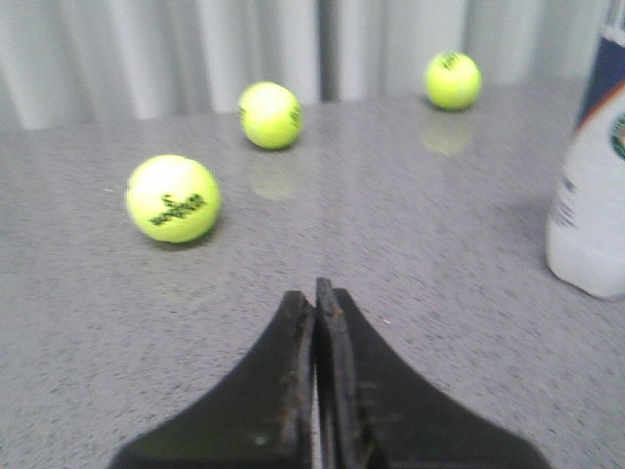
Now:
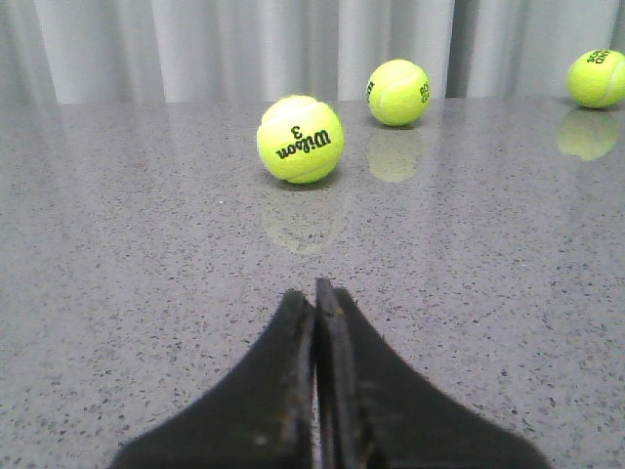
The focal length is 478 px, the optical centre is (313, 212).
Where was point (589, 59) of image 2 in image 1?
[441, 63]
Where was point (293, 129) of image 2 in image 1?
[163, 197]
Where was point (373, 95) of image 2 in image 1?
[247, 122]
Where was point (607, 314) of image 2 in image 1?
[449, 366]
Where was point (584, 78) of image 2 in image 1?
[438, 83]
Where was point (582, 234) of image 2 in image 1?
[433, 274]
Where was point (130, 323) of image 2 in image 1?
[19, 459]
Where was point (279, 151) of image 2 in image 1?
[152, 220]
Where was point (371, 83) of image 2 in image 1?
[243, 110]
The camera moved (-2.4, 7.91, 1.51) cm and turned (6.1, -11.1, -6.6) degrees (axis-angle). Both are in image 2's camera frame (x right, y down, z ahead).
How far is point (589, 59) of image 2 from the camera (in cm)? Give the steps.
Same point in image 1: (441, 63)
Lens distortion: small
Without the rotation = (441, 63) rotated by (-6.1, 11.1, 6.6) degrees = (557, 130)
Parallax in y = 130 - 59 = 71 px
Pixels from centre = 130 - 212 = -82 px
Depth = (focal length * move down - pixels from centre * move ahead) / parallax = (478 * 7.91 - (-82) * 1.51) / 71 = (3780.98 - (-123.82)) / 71 = 3904.8 / 71 = 55.0 cm
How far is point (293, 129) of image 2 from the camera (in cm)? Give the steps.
Same point in image 1: (163, 197)
Lens distortion: small
Without the rotation = (163, 197) rotated by (-6.1, 11.1, 6.6) degrees = (260, 236)
Parallax in y = 236 - 129 = 107 px
Pixels from centre = 236 - 212 = 24 px
Depth = (focal length * move down - pixels from centre * move ahead) / parallax = (478 * 7.91 - 24 * 1.51) / 107 = (3780.98 - 36.24) / 107 = 3744.74 / 107 = 35.0 cm
